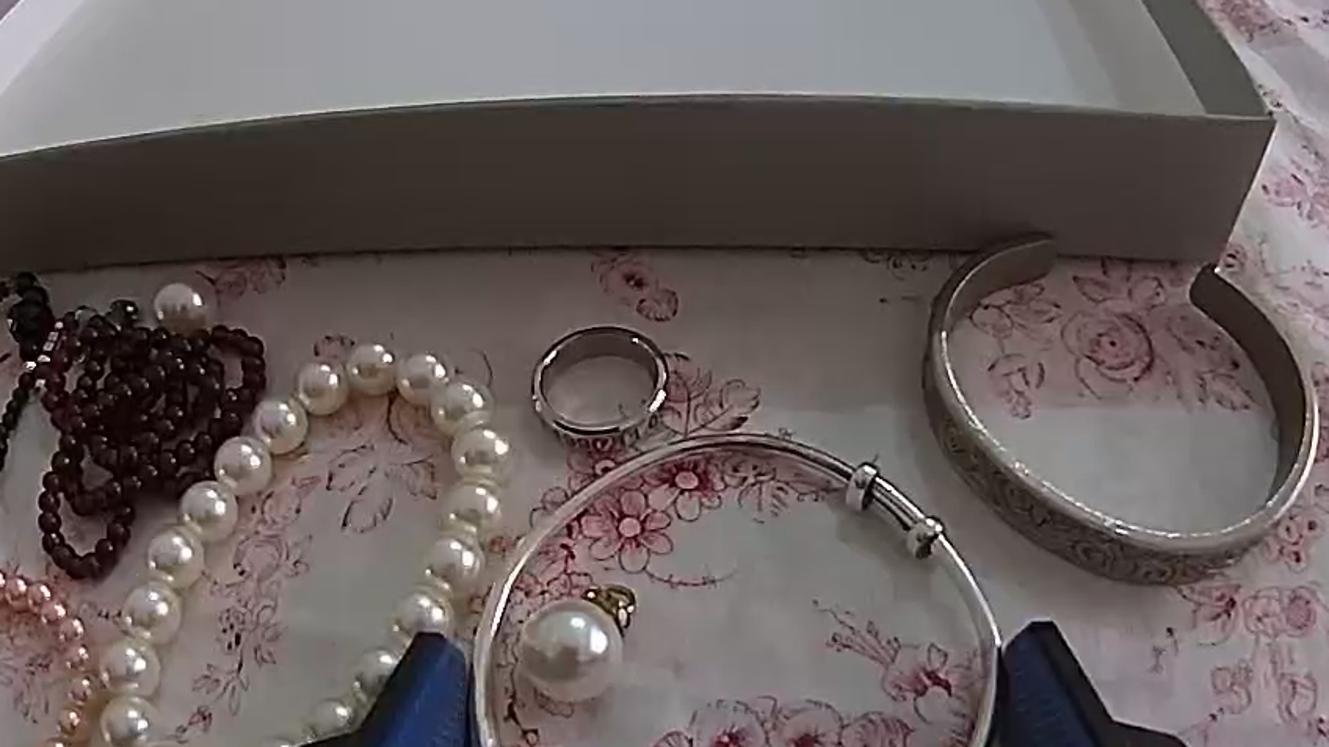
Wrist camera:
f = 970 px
If the picture were gradually cropped from its right side, which of the pearl pendant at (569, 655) or the wide silver cuff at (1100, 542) would survive longer?
A. the pearl pendant B. the wide silver cuff
A.
Sweeping the wide silver cuff away from the pearl pendant means moving it which way in the image, left or right?
A. right B. left
A.
